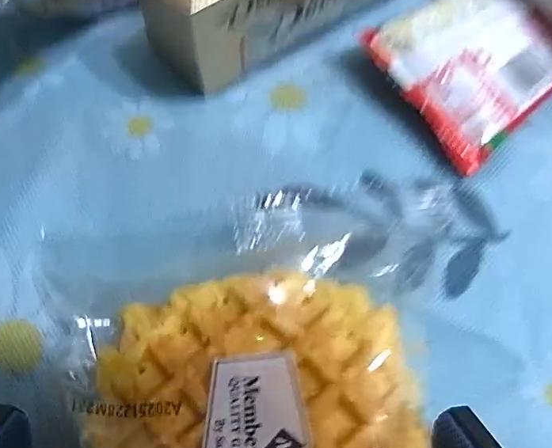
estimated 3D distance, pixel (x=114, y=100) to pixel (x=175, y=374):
3.7 inches
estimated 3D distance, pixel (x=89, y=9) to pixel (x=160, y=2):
1.9 inches
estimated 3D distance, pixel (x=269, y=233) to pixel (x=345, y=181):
1.1 inches
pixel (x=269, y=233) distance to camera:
5.3 inches
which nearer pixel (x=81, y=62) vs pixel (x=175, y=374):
Pixel (x=175, y=374)
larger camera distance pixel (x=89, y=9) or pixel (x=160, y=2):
Pixel (x=89, y=9)
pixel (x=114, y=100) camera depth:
5.9 inches
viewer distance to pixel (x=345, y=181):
5.6 inches
